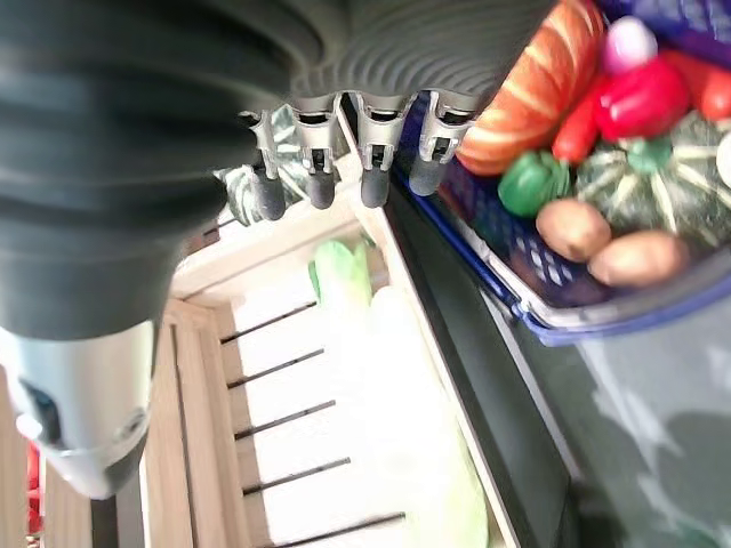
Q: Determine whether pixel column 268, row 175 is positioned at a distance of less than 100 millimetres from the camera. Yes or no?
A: no
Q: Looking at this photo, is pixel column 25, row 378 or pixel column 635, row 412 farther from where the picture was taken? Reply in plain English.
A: In this photo, of pixel column 25, row 378 and pixel column 635, row 412, the more distant one is pixel column 635, row 412.
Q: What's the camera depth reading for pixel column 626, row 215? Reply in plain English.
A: Pixel column 626, row 215 sits 411 millimetres from the camera.
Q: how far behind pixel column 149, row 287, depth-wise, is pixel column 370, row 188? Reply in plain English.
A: Subtracting the depth of pixel column 149, row 287 from that of pixel column 370, row 188 gives 114 millimetres.
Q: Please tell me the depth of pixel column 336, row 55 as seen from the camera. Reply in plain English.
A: Relative to the camera, pixel column 336, row 55 sits at a depth of 65 millimetres.
